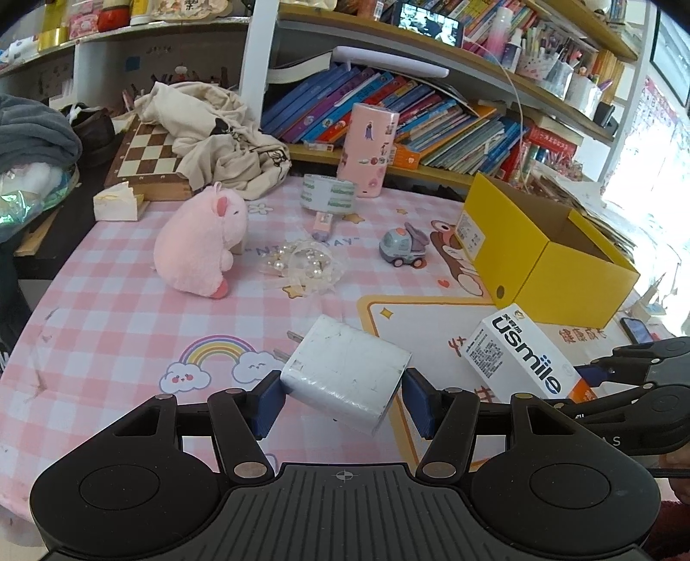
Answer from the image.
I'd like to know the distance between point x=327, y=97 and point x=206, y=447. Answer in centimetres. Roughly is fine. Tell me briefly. Roughly 64 cm.
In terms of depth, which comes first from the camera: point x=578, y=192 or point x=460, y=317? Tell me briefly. I'd say point x=460, y=317.
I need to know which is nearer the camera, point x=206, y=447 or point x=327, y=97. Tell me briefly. Point x=206, y=447, I think.
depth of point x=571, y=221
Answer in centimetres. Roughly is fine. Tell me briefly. That's 50 cm.
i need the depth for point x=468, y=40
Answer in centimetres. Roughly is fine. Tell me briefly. Approximately 48 cm.
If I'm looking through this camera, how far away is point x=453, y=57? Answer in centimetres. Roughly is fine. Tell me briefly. 51 cm from the camera.
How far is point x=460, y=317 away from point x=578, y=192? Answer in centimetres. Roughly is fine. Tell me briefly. ~71 cm
